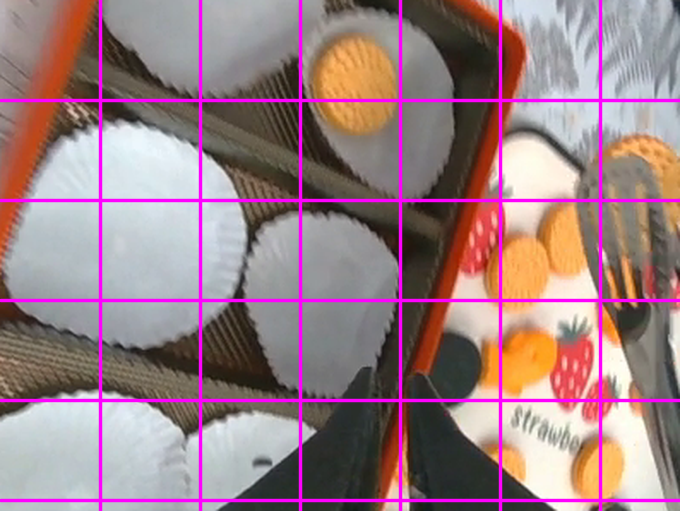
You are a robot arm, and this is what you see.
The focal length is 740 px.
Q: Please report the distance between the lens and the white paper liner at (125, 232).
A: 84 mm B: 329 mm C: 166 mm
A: B
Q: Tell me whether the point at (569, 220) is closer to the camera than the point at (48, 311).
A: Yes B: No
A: B
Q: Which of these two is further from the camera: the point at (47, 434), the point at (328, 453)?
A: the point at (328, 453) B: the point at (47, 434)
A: B
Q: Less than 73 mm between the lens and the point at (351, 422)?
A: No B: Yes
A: A
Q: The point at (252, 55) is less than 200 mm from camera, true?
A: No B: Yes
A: A
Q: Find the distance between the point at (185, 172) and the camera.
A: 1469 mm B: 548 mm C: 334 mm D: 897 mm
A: C
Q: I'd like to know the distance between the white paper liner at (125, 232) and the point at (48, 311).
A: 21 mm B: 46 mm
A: B
